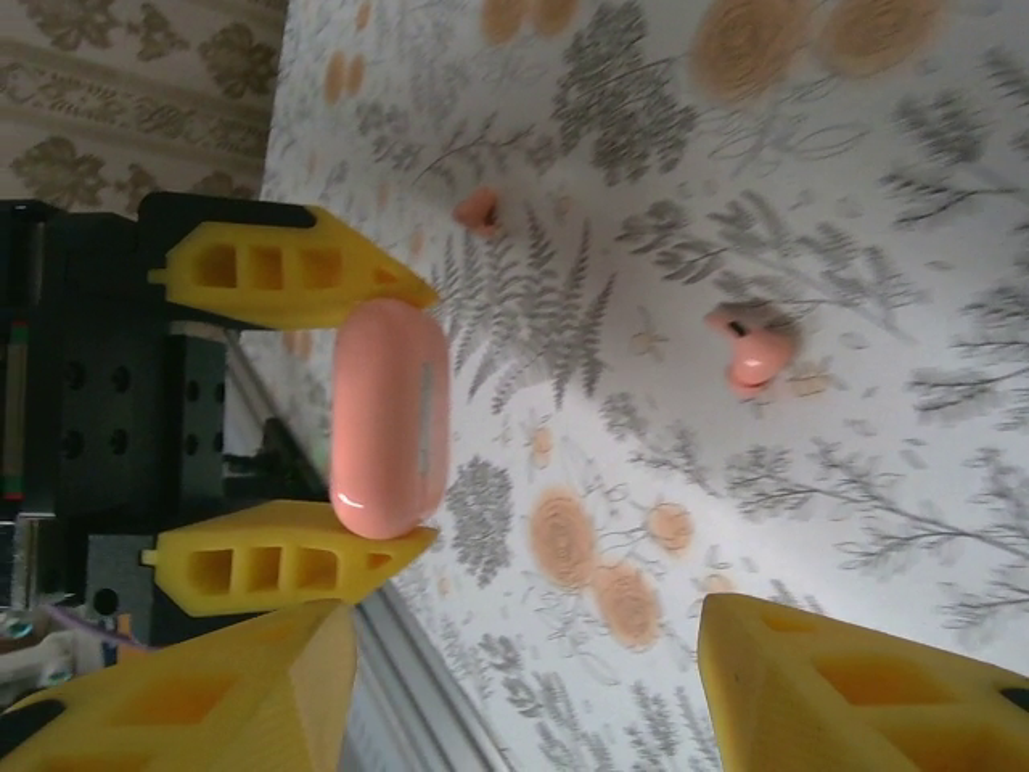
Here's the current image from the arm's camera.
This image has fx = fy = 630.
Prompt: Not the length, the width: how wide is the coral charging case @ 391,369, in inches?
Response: About 1.1 in.

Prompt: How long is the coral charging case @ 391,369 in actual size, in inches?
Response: Roughly 2.2 in at its longest.

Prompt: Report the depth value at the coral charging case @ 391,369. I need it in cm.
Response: Estimated at 14.5 cm.

